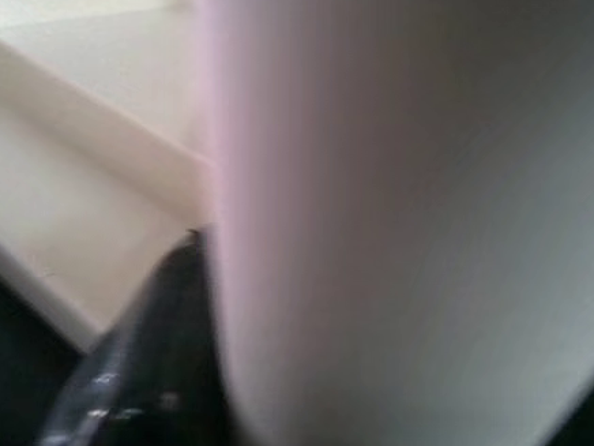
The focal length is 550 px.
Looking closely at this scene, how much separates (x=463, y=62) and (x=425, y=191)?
1.4 centimetres

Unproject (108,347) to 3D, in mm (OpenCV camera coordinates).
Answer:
(-21, 14, 65)

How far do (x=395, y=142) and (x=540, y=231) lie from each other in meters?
0.018

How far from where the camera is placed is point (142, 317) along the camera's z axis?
2.58 inches

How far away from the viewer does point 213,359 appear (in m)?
0.063

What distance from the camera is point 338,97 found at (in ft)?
0.169

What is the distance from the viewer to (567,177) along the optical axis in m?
0.052

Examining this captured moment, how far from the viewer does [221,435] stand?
0.210 feet

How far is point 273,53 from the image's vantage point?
2.12 inches

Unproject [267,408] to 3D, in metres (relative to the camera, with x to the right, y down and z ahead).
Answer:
(-0.003, 0.021, 0.063)

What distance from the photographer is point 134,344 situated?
0.208ft

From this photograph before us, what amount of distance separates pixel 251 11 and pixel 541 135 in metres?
0.030

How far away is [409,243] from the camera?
0.192 feet

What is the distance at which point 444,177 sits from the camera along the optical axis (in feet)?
0.175

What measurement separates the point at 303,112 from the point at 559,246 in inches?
1.17

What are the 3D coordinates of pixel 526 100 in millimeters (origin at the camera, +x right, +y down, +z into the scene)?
(21, -11, 48)
